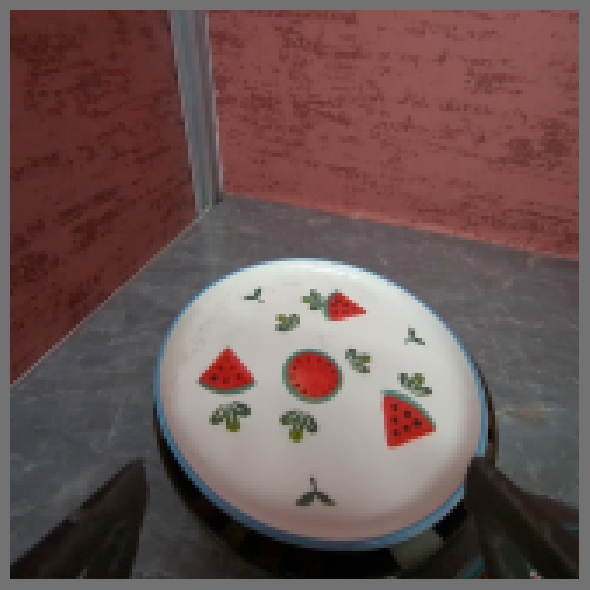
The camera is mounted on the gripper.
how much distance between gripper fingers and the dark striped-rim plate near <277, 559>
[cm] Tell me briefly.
Looks like 8.0 centimetres.

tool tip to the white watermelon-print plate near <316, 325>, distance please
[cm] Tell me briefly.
About 15.9 centimetres from the white watermelon-print plate near <316, 325>.

